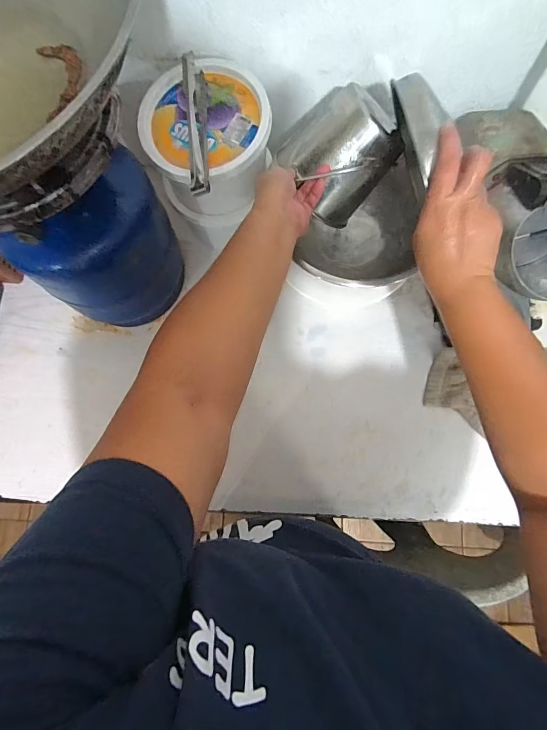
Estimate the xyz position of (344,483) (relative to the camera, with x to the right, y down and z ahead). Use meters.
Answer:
(0.111, 0.187, 0.604)

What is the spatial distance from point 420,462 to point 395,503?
0.076 m

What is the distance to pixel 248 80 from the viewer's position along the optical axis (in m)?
0.499

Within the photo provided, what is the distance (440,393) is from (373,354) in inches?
4.89

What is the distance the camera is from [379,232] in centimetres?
64.4

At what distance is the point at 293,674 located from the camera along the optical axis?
0.597ft

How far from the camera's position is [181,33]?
1.617 feet

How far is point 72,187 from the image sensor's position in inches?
12.78

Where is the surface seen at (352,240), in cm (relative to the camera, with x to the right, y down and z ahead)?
(13.4, -21.1, 64.8)

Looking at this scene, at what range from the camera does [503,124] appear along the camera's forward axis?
21.02 inches

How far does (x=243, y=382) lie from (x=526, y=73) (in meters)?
0.599

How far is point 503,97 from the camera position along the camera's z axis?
56.8 cm

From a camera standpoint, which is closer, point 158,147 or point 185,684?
point 185,684

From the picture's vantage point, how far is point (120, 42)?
0.233m

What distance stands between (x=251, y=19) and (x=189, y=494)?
1.874ft

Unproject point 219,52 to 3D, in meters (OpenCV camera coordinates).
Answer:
(-0.072, -0.420, 0.515)

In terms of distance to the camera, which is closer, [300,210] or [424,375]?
[300,210]

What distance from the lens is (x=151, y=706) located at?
14.0 centimetres

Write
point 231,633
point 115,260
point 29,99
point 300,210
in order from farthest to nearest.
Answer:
point 115,260
point 300,210
point 29,99
point 231,633

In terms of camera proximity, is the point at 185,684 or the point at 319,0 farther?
the point at 319,0

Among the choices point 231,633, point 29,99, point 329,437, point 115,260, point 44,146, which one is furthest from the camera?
point 329,437

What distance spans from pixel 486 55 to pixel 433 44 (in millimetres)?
75

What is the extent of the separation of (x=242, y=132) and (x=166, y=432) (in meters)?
0.426
